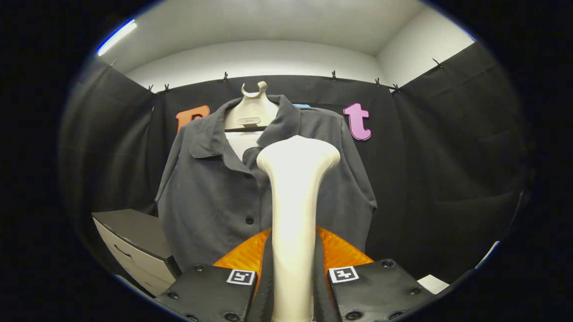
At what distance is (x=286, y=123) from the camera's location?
30.5cm

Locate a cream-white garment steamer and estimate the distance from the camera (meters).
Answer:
(295, 214), 0.114 meters

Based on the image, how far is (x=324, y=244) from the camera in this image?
9.9 centimetres

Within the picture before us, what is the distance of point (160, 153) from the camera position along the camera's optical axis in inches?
37.02

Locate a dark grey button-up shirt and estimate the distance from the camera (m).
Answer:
(209, 195), 0.282 m

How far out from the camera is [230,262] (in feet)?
0.24

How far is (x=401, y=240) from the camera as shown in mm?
747

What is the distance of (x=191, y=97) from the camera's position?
1.01 meters

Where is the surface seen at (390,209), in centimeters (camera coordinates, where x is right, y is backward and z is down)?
(64.5, -81.8, 34.8)

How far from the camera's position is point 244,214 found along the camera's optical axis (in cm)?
26.9

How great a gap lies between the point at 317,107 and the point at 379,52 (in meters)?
1.85

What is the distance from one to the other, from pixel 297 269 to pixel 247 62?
1.82 metres

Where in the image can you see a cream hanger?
(251, 111)

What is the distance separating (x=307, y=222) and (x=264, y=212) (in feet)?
0.58

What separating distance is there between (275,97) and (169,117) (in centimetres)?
109.6

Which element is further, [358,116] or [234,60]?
[234,60]

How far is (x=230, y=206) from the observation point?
0.898ft

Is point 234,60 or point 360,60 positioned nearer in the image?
point 234,60

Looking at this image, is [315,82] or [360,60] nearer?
[315,82]

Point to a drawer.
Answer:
(132, 251)

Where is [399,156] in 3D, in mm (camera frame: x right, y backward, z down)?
(737, -877, -38)
